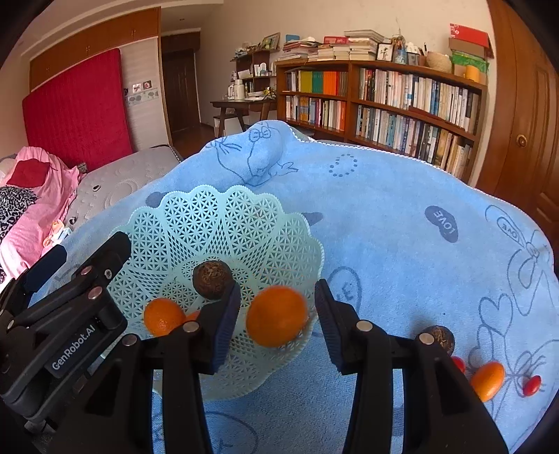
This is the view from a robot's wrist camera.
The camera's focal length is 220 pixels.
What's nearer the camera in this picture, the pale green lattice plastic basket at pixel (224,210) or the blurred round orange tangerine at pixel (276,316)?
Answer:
the blurred round orange tangerine
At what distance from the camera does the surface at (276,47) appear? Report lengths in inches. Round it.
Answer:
about 66 inches
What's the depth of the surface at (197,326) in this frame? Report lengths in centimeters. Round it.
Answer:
about 7 centimeters
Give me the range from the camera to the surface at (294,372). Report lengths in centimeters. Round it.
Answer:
about 14 centimeters
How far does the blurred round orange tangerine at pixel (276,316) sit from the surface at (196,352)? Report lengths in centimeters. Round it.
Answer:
about 6 centimeters
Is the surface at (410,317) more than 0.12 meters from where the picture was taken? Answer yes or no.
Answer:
yes
